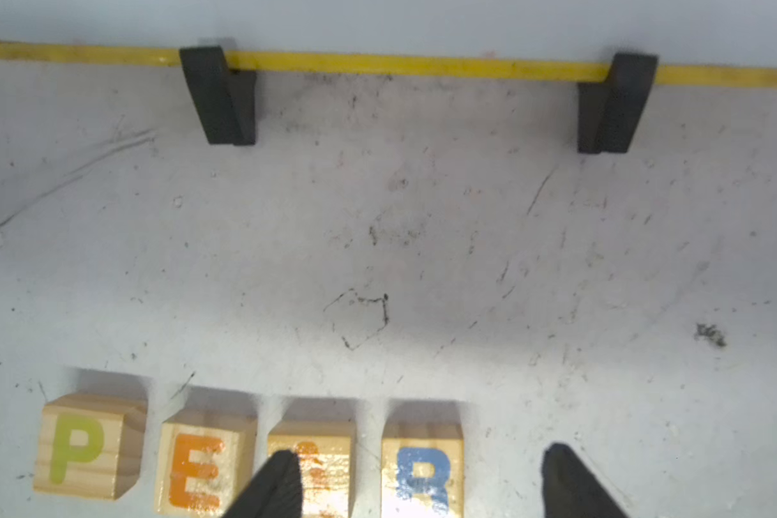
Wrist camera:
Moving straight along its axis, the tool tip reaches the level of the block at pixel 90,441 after 0.04 m.
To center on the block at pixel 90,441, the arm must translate left.
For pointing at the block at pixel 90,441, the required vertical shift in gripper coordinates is down.
